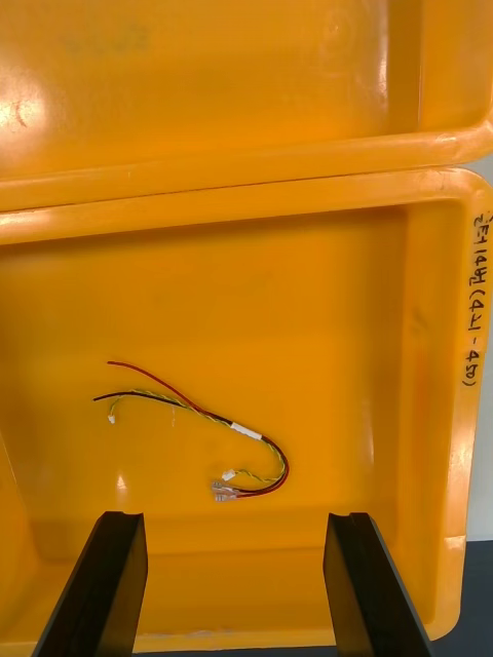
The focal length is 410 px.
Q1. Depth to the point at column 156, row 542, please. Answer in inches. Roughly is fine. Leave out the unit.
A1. 13

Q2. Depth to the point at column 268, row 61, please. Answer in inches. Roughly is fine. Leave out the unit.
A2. 9

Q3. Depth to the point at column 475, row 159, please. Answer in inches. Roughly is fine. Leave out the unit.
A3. 7

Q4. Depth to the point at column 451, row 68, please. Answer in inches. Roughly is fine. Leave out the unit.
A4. 8

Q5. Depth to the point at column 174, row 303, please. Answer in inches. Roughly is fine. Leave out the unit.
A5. 11

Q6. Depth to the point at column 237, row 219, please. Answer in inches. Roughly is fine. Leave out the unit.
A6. 8

